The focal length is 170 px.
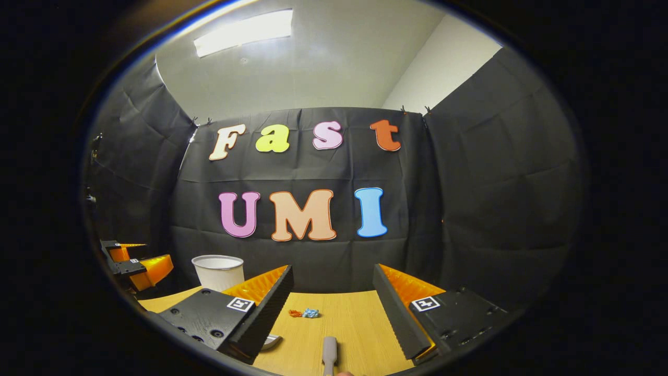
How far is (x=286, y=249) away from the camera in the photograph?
1131mm

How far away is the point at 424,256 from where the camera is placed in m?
1.181

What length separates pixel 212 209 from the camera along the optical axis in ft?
3.961

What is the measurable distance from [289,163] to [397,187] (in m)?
0.924

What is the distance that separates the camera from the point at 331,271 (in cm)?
109.2

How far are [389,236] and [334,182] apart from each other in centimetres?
63.4

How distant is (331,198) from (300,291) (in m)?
0.844

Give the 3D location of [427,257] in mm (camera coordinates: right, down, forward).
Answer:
(789, 632, 1177)

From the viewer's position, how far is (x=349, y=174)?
52.71 inches

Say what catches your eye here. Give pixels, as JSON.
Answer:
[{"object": "broom handle", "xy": [329, 354]}]

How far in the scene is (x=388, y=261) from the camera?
3.682 feet

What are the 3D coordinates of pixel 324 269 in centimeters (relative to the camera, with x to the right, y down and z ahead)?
(-7.4, 62.7, 109.5)

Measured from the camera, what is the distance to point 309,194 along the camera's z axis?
1277 mm

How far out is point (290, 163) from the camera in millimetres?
1360

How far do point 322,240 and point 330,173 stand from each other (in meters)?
0.589
